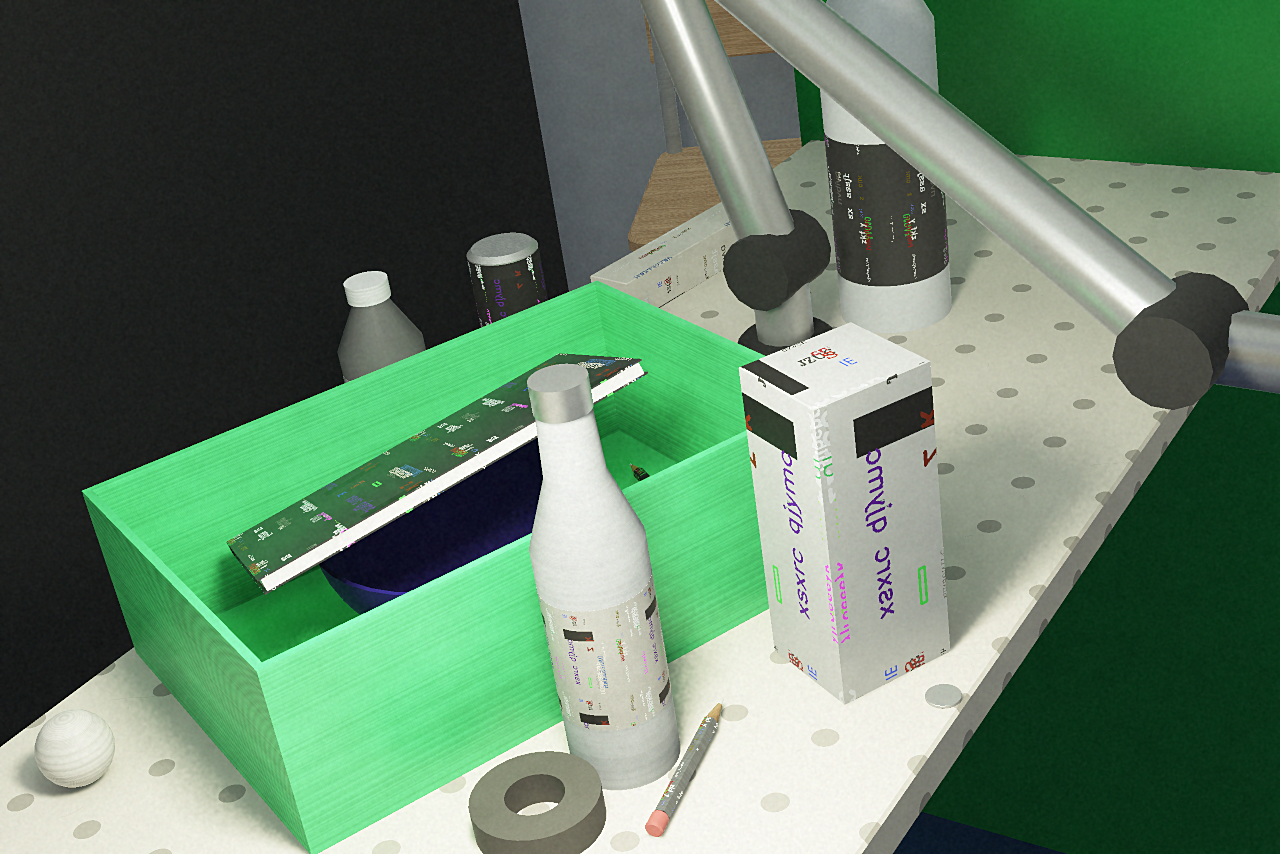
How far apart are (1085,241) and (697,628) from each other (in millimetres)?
313

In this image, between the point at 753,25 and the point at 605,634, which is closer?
the point at 605,634

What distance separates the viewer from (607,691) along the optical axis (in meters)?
0.89

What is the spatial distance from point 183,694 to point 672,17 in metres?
0.56

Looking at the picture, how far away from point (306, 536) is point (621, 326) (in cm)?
32.5

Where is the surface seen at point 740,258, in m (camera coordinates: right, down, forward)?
(0.072, -0.121, 1.256)

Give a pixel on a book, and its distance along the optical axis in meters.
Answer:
[408,475], 0.993 meters

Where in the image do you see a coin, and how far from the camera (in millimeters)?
[943,696], 952 millimeters

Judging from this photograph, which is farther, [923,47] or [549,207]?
[549,207]

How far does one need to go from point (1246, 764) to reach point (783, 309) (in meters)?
0.91

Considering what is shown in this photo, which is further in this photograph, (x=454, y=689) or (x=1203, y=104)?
(x=1203, y=104)

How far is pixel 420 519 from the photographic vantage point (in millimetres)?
1138

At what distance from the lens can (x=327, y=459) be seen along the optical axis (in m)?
1.14

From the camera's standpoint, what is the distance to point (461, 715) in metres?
0.94

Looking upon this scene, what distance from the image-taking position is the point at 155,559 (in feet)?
3.17

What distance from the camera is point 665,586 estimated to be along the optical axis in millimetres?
997

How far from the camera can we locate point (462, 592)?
2.997 ft

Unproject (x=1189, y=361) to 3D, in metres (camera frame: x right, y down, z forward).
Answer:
(0.293, -0.035, 0.930)

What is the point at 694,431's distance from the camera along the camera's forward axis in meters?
1.18
